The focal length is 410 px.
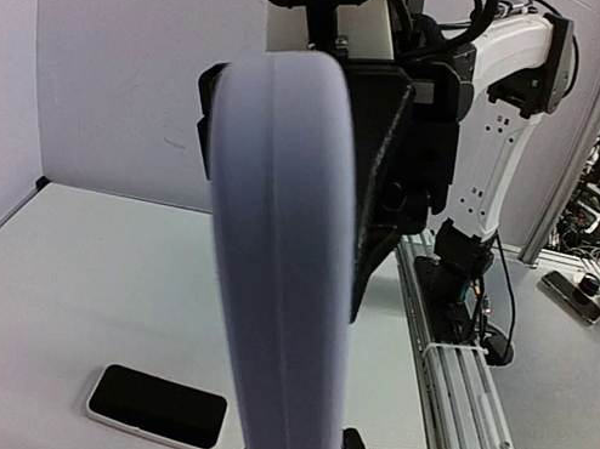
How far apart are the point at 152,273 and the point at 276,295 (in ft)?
1.96

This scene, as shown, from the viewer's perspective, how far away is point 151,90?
0.68 metres

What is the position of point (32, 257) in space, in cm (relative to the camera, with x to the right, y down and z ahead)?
(-42.2, 5.0, 55.6)

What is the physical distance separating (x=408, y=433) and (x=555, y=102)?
0.43 m

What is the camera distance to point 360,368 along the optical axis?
51.5 cm

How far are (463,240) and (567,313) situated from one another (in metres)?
0.35

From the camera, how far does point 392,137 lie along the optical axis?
0.11 m

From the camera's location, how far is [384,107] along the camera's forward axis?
0.12m

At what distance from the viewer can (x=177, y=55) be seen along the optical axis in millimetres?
644

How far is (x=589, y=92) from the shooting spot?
24.40 inches

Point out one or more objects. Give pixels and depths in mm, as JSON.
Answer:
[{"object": "phone", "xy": [158, 408], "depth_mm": 399}, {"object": "case", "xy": [284, 294], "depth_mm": 38}]

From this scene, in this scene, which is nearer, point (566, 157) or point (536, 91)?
point (536, 91)

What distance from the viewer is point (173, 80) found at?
668 millimetres

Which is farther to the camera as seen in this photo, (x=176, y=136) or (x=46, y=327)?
(x=176, y=136)

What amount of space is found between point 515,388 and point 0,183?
916 mm

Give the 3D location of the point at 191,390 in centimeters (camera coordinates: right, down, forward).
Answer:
(-12.3, 18.5, 42.7)

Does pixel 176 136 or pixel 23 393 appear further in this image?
pixel 176 136

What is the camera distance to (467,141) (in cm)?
49.5
